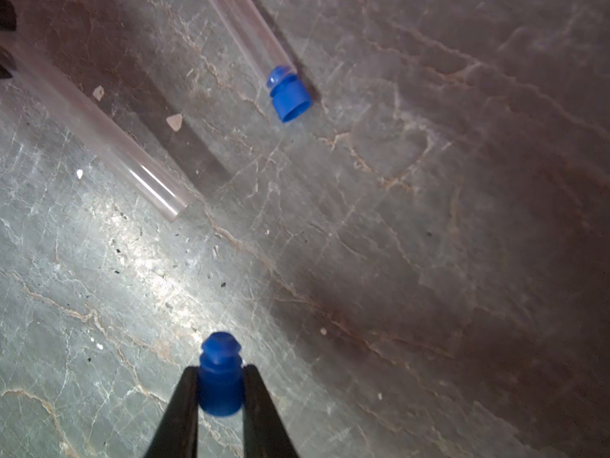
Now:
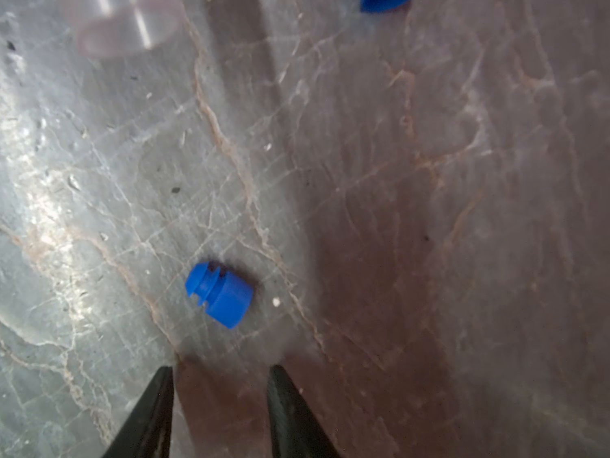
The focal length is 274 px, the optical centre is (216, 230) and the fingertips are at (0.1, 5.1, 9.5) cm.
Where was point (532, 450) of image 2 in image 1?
out of view
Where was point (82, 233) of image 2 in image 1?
[183, 332]
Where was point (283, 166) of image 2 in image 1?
[283, 238]
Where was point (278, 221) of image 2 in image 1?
[297, 275]
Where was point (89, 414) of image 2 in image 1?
[229, 449]
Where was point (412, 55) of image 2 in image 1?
[338, 122]
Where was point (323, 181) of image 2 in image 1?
[317, 234]
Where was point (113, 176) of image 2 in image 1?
[186, 292]
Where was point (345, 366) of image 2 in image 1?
[410, 364]
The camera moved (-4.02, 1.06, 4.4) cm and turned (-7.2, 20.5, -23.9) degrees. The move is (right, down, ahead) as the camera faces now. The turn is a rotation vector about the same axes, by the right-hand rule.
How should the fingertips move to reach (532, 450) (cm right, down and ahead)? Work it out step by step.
Same point in image 1: out of view, so can't triangulate
Depth by eye ≈ 13.2 cm
Right of the camera ≈ 15.2 cm
Down from the camera ≈ 9.9 cm
Offset = (right, down, depth) − fingertips = (15.2, 9.9, 13.2) − (0.1, 5.1, 9.5) = (15.1, 4.8, 3.7) cm
Is that point where the fingertips would close? no
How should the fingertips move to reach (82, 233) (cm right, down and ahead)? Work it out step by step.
Same point in image 1: (183, 332)
Lens distortion: small, but non-square pixels can throw off triangulation
Depth by eye ≈ 9.3 cm
Right of the camera = (x − centre x) × depth / focal length = (82 − 216) × 9.3 / 274 = -4.5 cm
Down from the camera = (y − centre y) × depth / focal length = (233 − 230) × 9.3 / 274 = 0.1 cm
Offset = (right, down, depth) − fingertips = (-4.5, 0.1, 9.3) − (0.1, 5.1, 9.5) = (-4.6, -5.0, -0.2) cm
Is that point where the fingertips would close? no
